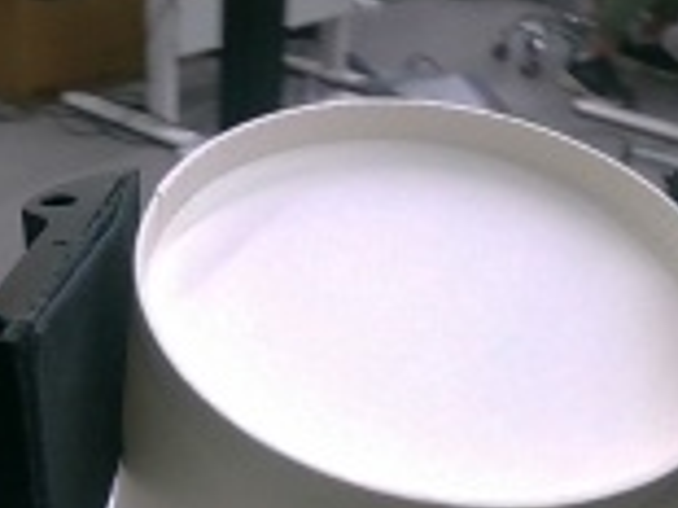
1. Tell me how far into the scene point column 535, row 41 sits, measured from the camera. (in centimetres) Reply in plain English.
Measured from the camera, point column 535, row 41 is 338 centimetres away.
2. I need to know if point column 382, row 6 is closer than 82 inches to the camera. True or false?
False
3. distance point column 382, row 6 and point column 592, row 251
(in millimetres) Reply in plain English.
Going straight from point column 382, row 6 to point column 592, row 251 covers 3862 millimetres.
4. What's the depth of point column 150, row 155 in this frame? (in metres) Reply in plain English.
The camera sees point column 150, row 155 at a depth of 2.39 metres.
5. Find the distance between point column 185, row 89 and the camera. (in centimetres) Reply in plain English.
Looking through the camera, point column 185, row 89 is about 269 centimetres away.
